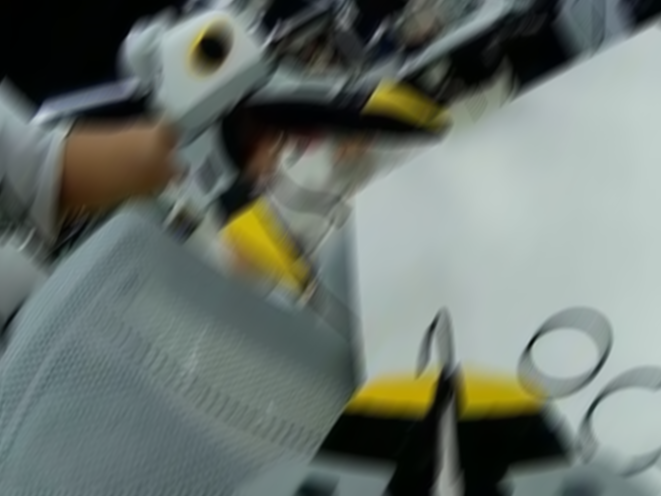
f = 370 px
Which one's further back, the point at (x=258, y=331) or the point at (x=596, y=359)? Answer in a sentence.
Out of the point at (x=258, y=331) and the point at (x=596, y=359), the one further from the camera is the point at (x=258, y=331).

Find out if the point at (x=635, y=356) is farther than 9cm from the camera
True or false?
True

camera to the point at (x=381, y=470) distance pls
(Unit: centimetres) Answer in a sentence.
The point at (x=381, y=470) sits 6.0cm from the camera.

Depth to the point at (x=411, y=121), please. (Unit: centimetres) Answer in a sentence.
The range from the camera to the point at (x=411, y=121) is 18.8cm.

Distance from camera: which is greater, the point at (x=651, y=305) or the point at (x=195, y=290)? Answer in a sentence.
Of the point at (x=651, y=305) and the point at (x=195, y=290), the more remote from the camera is the point at (x=195, y=290).

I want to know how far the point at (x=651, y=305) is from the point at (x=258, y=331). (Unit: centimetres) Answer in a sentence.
The distance separating the point at (x=651, y=305) and the point at (x=258, y=331) is roughly 23.4cm.

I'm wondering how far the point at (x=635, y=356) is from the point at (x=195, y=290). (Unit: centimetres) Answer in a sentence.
The distance separating the point at (x=195, y=290) and the point at (x=635, y=356) is roughly 25.0cm.

